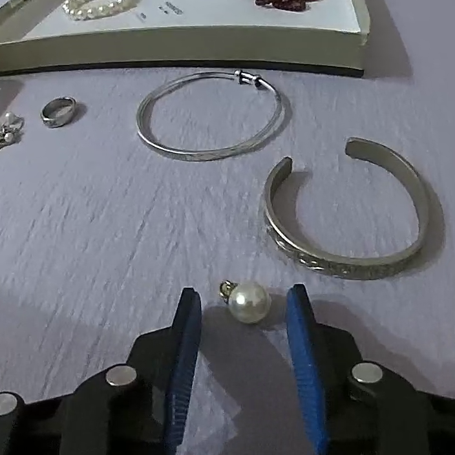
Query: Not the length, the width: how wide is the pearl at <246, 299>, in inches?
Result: 0.6 in.
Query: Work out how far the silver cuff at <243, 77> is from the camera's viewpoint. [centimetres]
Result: 21.7 cm.
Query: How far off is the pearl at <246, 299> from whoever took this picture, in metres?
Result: 0.126 m.
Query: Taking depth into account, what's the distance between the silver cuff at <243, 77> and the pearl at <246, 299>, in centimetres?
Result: 13.5 cm.
